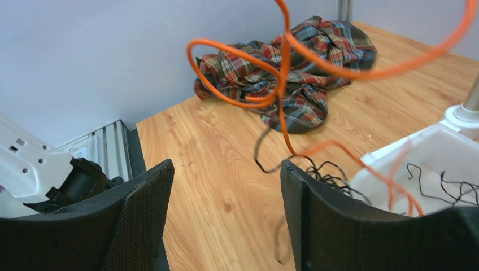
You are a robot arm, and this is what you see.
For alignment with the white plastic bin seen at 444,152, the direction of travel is right.
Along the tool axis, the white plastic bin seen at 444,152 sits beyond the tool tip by 11.0 cm.
